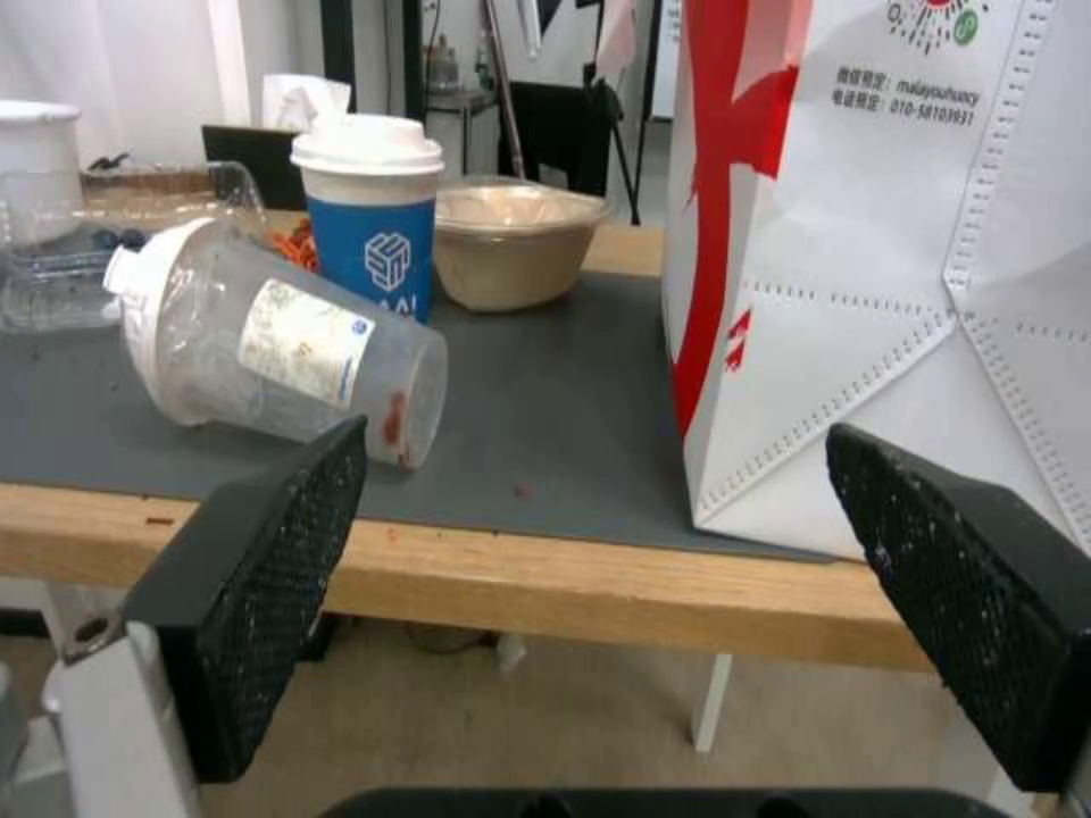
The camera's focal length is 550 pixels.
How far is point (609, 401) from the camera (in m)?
0.385
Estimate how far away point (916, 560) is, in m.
0.095
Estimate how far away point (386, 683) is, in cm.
116.3
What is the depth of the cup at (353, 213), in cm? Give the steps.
Physical size ~ 7.4 cm
Endpoints: (308, 210), (435, 221)
Size in pixels = sqrt((435 - 308)**2 + (221 - 210)**2) = 127 px
Depth = focal length * physical size / size in pixels = 550 * 7.4 / 127 = 32.0 cm
